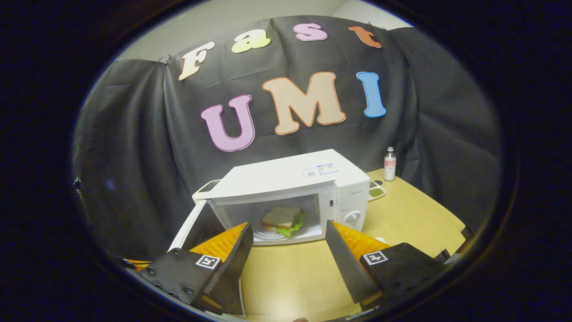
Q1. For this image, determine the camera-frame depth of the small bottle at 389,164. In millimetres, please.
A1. 564 millimetres

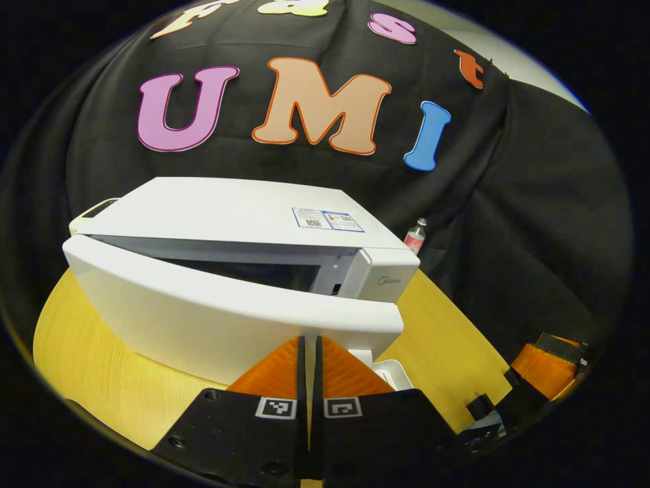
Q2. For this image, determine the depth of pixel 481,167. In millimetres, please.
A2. 647 millimetres

